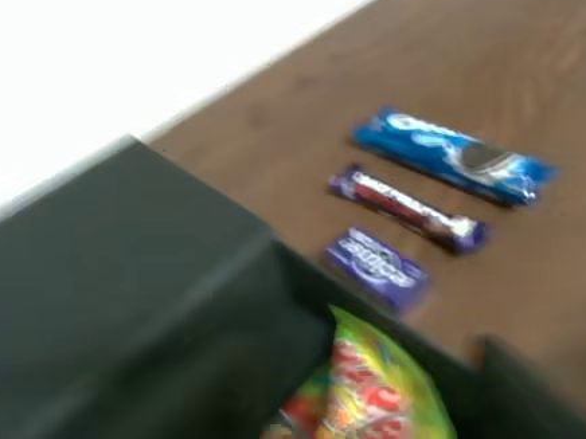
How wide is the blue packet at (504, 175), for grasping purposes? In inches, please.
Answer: Around 2 inches.
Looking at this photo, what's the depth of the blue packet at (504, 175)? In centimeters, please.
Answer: Around 37 centimeters.
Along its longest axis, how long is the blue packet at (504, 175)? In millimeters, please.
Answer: Around 182 millimeters.
